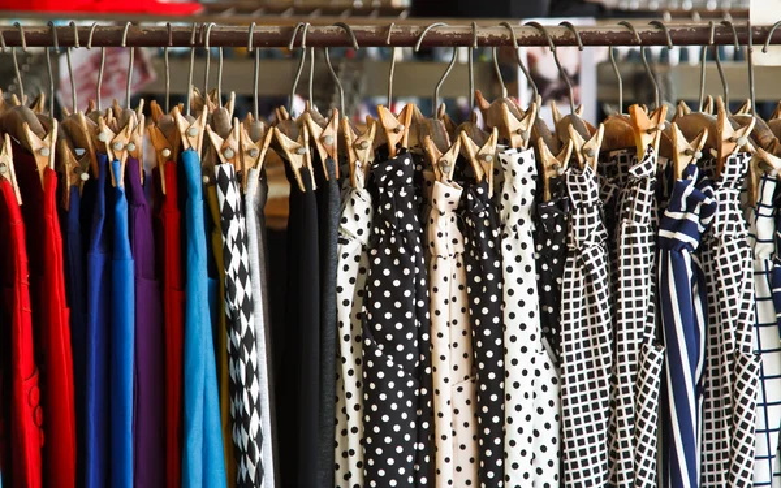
Give me the range from the camera to the hanger hook at pixel <301, 61>. Roughly is fine. Answer in a sentence.
Along the camera's viewing axis, the hanger hook at pixel <301, 61> is 1.2 meters out.
Give me the range from the camera to the metal hanger hook at pixel <557, 61>. Roughly is fine. Answer in a sentence.
In this image, the depth of the metal hanger hook at pixel <557, 61> is roughly 1.3 meters.
Looking at this photo, what's the depth of the surface at <633, 264>? Roughly is fine. Answer in a sentence.
Looking through the camera, the surface at <633, 264> is about 1.2 meters away.
